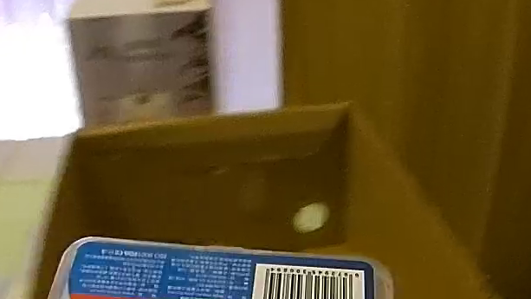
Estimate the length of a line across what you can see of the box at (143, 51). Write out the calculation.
Physical size ≈ 12.9 cm
Endpoints: (73, 58), (212, 46)
Size in pixels = √((212 - 73)² + (58 - 46)²) = 140 px
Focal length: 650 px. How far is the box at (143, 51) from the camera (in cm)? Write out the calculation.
Distance from the camera = focal length · physical size / size in pixels = 650 · 12.9 / 140 = 59.9 cm
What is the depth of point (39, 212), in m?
0.623
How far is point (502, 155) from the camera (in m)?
0.817
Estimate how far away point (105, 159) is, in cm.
47.9
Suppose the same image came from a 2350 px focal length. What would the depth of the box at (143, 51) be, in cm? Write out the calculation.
Distance from the camera = focal length · physical size / size in pixels = 2350 · 12.9 / 140 = 216.5 cm
